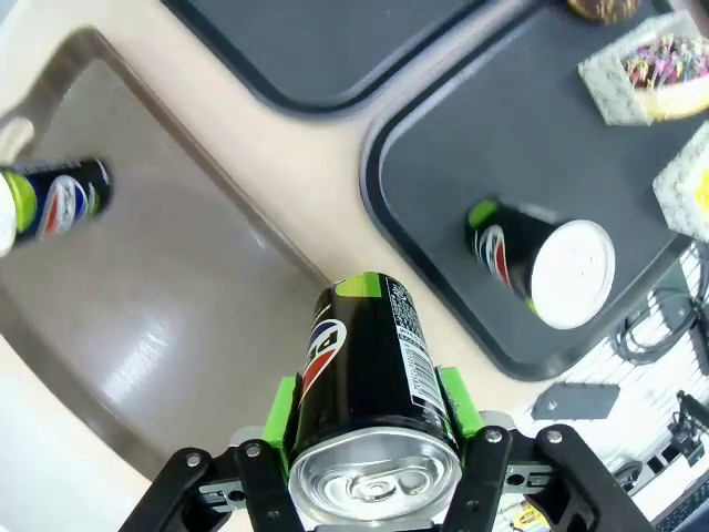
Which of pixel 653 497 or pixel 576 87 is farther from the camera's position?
pixel 653 497

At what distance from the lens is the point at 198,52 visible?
23.6 centimetres

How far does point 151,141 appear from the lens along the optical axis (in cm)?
25.3

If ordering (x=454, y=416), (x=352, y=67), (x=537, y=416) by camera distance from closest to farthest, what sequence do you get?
(x=454, y=416)
(x=352, y=67)
(x=537, y=416)

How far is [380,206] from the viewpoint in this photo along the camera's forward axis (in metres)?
0.279

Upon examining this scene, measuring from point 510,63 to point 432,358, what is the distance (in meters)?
0.243

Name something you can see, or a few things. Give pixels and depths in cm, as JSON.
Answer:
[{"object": "glossy brown tray", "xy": [189, 321], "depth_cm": 30.3}, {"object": "dark drink can", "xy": [371, 359], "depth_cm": 12.0}]

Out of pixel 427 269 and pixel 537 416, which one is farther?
pixel 537 416

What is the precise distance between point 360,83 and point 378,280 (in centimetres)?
15.7

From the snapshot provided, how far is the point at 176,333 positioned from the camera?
306 millimetres

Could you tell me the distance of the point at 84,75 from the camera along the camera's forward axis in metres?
0.229

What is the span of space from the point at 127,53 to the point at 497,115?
0.283 meters

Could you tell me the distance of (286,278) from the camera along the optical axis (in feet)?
0.968

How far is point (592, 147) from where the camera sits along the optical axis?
27.3cm

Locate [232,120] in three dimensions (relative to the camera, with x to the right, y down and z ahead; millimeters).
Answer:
(-92, -117, 256)

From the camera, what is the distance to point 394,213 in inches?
11.16

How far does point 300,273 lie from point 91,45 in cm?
24.7

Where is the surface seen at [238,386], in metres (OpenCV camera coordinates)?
(-0.106, 0.086, 0.326)
